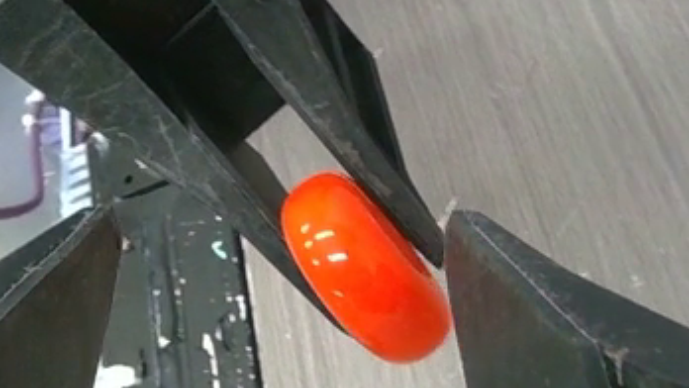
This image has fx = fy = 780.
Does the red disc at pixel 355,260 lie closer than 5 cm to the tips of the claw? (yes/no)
Yes
